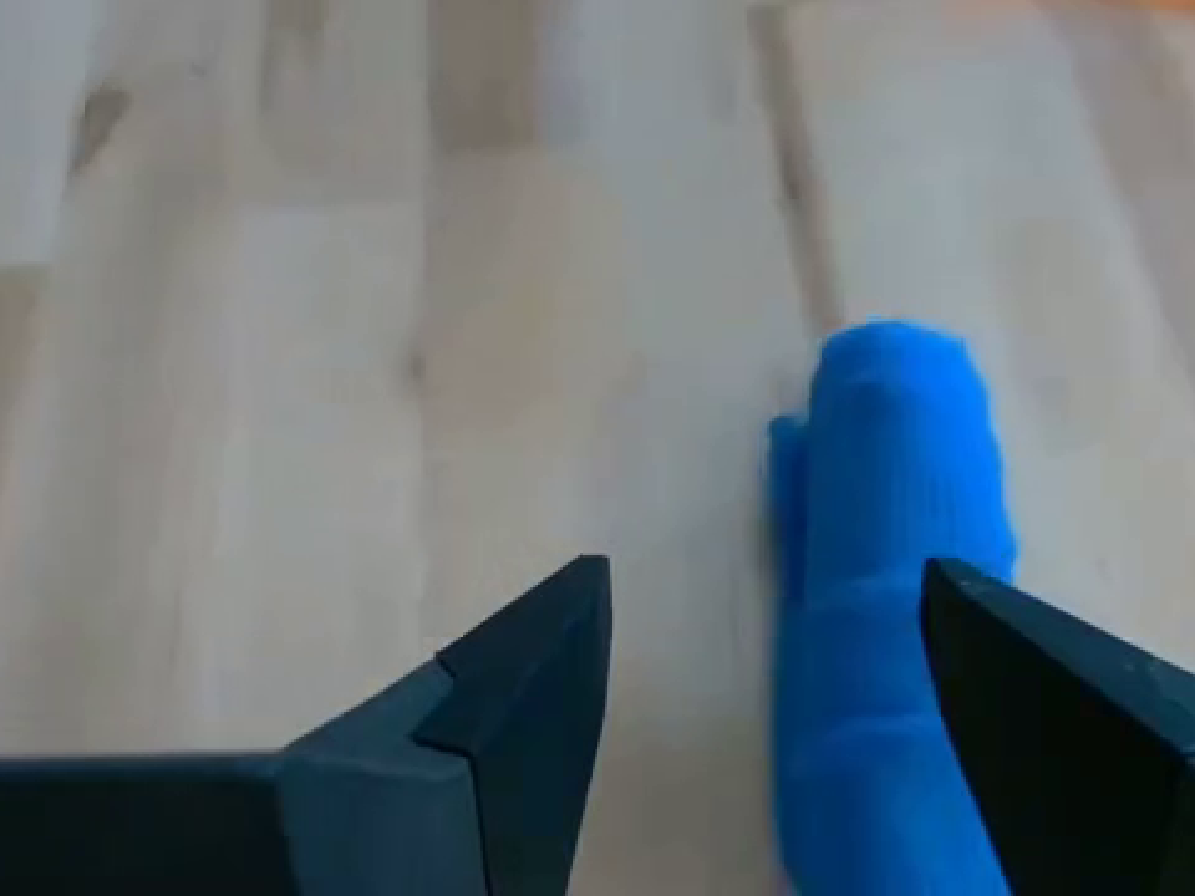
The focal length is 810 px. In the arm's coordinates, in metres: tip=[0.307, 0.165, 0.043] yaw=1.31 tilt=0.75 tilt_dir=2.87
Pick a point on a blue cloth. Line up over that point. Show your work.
Blue cloth: pixel (885, 464)
Going straight down, the gripper lands at: (745, 649)
Error right in the picture ≈ 0.023 m
Error up in the picture ≈ 0.028 m
Picture right, in the arm's axes = (cos(yaw), sin(yaw)) = (cos(1.31), sin(1.31)) = (0.258, 0.966)
Picture up, in the arm's axes = (-sin(yaw), cos(yaw)) = (-0.966, 0.258)
Move = error right × picture right + error up × picture up = 0.023 × (0.258, 0.966) + 0.028 × (-0.966, 0.258) = (-0.021, 0.029) m
Target = tip + move = (0.307, 0.165) + (-0.021, 0.029) = (0.286, 0.194) m
Length of the move = √((-0.021)² + 0.029²) = 0.036 m
Lined up to begin with (within 0.02 m)? 0.036 ≥ 0.02, so no
